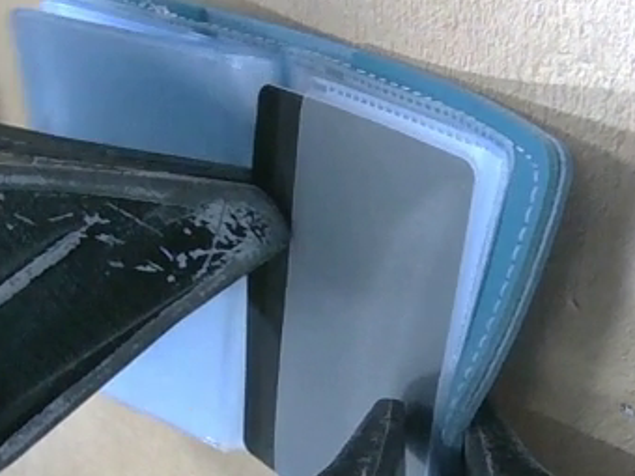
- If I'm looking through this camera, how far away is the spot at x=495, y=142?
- 0.121 metres
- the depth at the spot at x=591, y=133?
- 0.117 metres
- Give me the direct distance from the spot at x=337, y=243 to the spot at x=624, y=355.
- 0.058 metres
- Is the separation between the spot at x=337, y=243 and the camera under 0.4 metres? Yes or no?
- yes
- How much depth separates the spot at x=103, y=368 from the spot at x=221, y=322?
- 0.028 metres
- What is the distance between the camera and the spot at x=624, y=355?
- 0.119 metres
